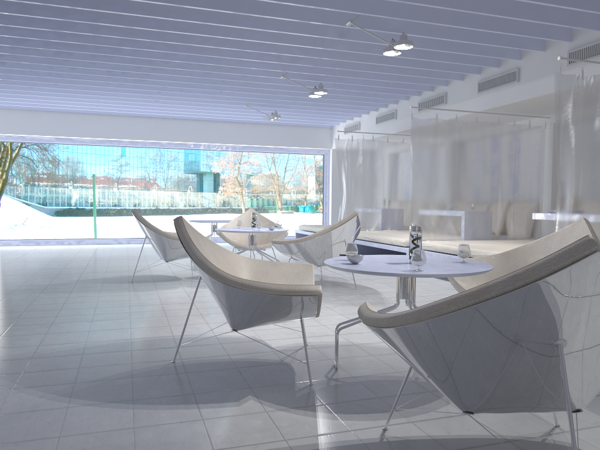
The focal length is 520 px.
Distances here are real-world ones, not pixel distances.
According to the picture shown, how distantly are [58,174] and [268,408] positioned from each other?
10.5 metres

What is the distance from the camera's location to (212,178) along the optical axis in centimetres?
1216

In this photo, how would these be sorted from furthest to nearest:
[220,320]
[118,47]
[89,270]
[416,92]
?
[416,92] > [89,270] > [118,47] > [220,320]

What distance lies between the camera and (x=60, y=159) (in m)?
11.1

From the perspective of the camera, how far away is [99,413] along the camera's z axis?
203cm

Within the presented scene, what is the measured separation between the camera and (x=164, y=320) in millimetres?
3645

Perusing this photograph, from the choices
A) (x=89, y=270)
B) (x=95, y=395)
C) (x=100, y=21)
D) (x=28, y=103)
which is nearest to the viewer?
(x=95, y=395)

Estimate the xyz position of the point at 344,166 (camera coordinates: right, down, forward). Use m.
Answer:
(0.70, -0.93, 8.24)

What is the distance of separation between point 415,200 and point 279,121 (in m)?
4.89

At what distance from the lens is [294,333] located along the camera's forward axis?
3301mm

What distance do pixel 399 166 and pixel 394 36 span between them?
3476 millimetres

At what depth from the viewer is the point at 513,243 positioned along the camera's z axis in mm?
5828

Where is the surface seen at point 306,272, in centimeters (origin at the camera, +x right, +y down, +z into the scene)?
(4, 28, 304)

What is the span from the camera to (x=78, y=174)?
36.9 feet

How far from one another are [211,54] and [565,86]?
360 centimetres

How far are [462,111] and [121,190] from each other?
26.0 feet

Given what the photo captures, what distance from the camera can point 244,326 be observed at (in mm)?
2470

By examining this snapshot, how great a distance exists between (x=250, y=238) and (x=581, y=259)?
15.4 ft

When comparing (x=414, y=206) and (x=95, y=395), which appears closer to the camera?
(x=95, y=395)

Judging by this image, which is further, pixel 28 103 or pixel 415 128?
pixel 28 103

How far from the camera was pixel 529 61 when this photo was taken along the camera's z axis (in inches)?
225

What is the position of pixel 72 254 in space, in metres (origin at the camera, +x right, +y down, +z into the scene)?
(-3.56, 0.45, 8.15)

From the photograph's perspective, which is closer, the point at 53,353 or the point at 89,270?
the point at 53,353
